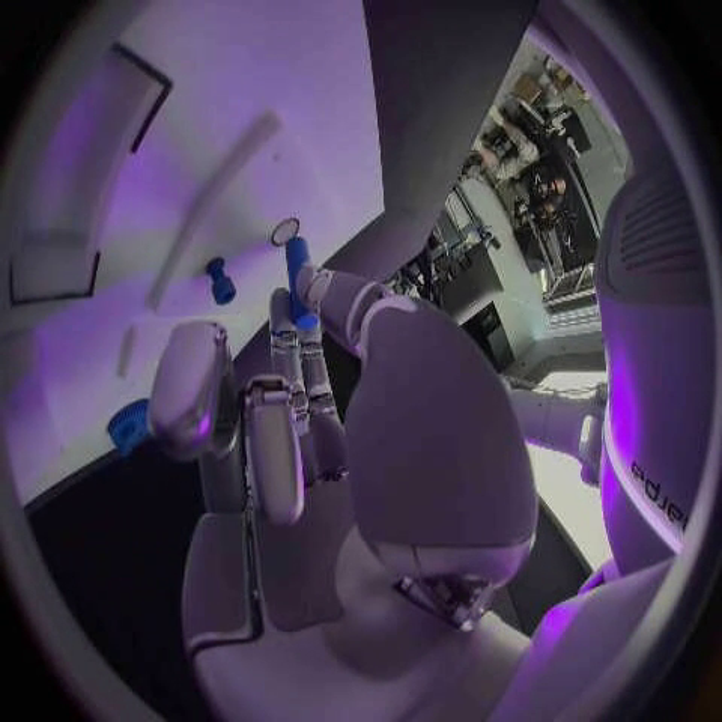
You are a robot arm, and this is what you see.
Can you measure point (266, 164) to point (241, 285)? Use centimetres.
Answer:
About 8.3 cm apart.
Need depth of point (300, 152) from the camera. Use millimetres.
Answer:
Its depth is about 84 mm.
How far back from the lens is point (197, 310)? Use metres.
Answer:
Depth: 0.120 m.
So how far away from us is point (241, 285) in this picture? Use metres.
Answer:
Roughly 0.139 m from the viewpoint.
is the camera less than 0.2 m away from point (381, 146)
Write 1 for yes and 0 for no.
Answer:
1
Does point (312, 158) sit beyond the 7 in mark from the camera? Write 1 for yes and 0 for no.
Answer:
0
